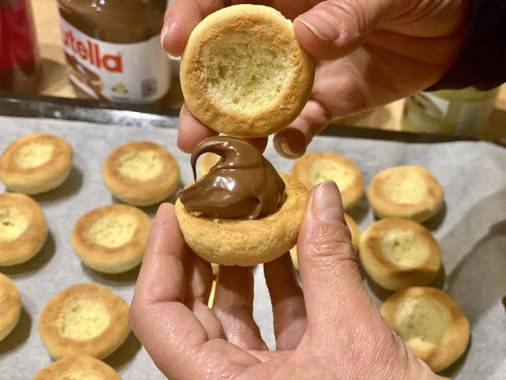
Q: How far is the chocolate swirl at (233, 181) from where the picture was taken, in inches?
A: roughly 13.7 in
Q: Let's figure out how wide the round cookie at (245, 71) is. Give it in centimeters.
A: roughly 5.1 cm
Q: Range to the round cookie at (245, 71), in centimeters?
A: roughly 36.8 cm
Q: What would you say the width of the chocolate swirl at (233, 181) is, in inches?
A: roughly 1.4 in
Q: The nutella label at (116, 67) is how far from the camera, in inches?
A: roughly 21.0 in
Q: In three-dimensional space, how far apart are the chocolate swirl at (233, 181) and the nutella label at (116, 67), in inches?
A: roughly 8.4 in
